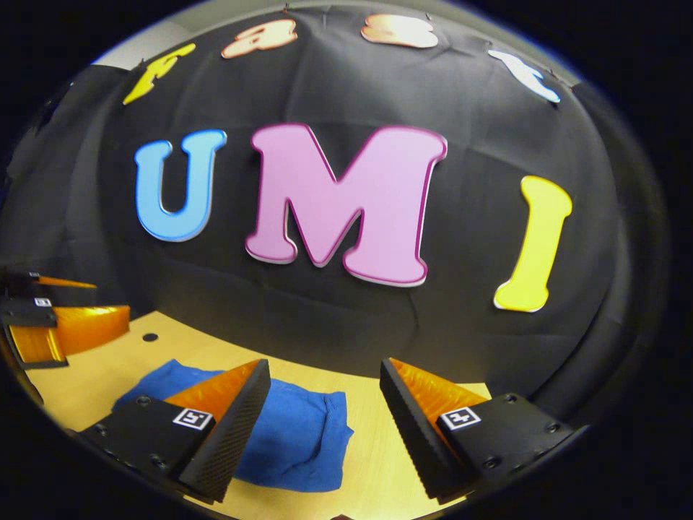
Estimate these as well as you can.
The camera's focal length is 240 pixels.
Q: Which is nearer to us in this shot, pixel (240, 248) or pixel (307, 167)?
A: pixel (307, 167)
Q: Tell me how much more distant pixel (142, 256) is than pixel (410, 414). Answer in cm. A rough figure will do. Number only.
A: 42
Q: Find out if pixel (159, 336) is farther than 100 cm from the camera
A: No
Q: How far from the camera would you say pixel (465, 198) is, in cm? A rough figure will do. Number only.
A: 34
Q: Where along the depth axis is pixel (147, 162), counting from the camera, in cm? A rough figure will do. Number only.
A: 37
